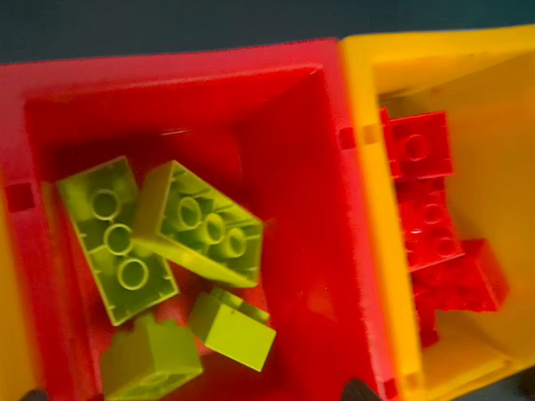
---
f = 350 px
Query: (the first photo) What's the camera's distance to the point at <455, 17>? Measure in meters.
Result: 0.284
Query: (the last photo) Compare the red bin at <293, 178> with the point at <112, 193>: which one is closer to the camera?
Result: point at <112, 193>
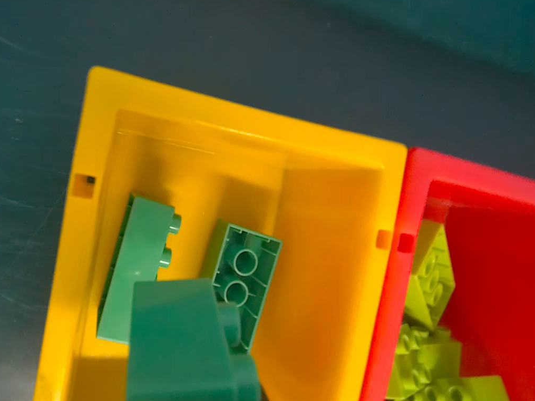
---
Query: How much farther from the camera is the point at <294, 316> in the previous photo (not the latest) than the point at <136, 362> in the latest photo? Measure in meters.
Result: 0.116
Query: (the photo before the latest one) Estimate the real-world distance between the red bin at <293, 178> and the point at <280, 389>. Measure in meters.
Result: 0.114
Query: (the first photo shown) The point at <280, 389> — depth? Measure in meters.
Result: 0.206
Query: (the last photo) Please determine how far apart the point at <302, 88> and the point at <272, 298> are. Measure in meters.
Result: 0.114
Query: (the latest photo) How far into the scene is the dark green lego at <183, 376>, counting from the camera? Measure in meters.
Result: 0.069
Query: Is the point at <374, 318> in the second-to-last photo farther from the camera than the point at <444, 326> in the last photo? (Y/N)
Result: N.
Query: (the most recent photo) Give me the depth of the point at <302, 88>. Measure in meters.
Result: 0.215
